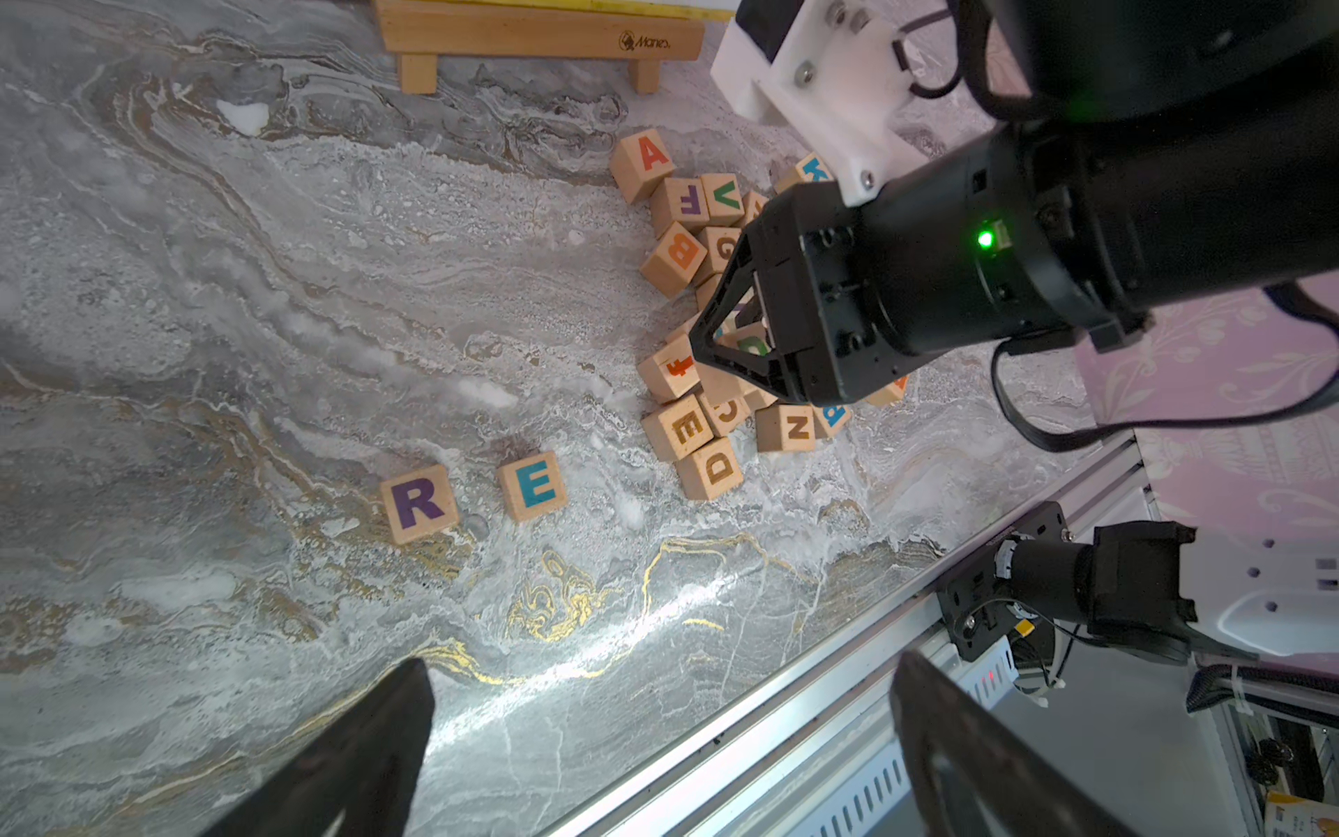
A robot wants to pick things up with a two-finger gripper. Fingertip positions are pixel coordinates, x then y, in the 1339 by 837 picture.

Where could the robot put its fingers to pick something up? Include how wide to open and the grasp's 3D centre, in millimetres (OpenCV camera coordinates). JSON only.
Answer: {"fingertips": [[481, 503], [571, 472]], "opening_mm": 52, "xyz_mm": [-78, 41, 272]}

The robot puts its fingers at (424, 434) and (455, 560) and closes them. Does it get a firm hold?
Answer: Yes

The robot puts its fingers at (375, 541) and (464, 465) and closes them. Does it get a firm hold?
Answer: Yes

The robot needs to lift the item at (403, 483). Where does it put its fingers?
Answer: [[368, 521], [472, 484]]

